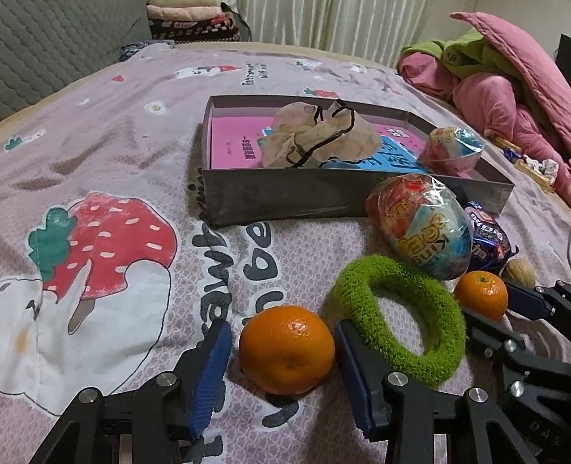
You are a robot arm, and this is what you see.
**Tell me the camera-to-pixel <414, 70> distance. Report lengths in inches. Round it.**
Roughly 34 inches.

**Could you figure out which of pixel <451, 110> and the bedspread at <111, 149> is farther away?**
Pixel <451, 110> is the farther one.

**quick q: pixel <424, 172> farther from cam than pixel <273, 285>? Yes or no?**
Yes

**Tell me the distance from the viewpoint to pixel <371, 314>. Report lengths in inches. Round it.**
Roughly 4 inches.

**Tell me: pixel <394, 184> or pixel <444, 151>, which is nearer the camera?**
Pixel <394, 184> is closer.

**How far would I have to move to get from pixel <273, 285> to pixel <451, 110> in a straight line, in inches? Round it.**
About 35 inches apart.

